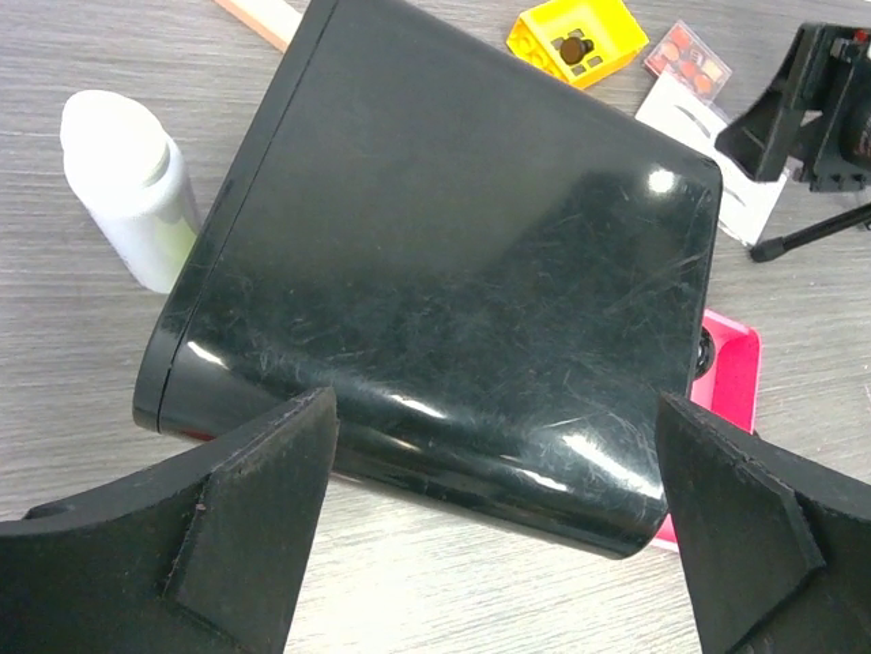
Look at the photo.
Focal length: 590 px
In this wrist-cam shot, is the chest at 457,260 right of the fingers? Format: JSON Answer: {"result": false}
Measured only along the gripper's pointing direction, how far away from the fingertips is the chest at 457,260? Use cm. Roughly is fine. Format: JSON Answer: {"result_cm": 7}
